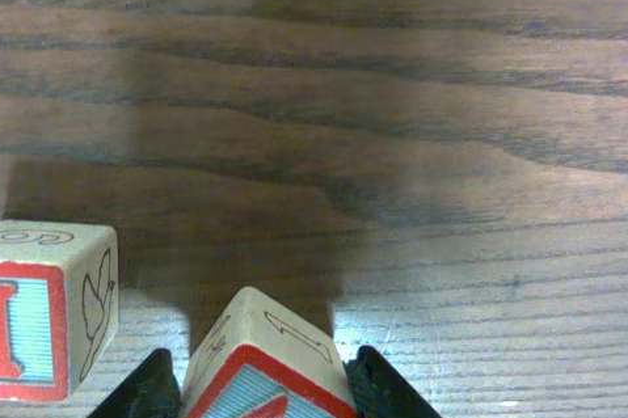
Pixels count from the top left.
how far left or right do the fingers have to go to be in line with the block at (13, 286)
Use millimeters.
=> left: 44
vertical offset of the block at (13, 286) from the tool axis in the gripper's frame (millimeters)?
=> up: 27
